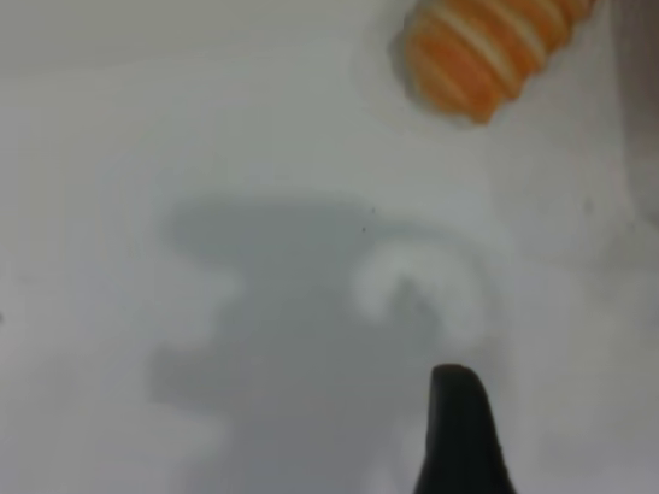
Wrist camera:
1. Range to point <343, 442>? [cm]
34.0 cm
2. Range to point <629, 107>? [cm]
35.0 cm
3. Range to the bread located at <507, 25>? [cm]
30.8 cm
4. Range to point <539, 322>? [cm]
34.6 cm
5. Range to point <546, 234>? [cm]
34.7 cm
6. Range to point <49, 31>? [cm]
33.7 cm
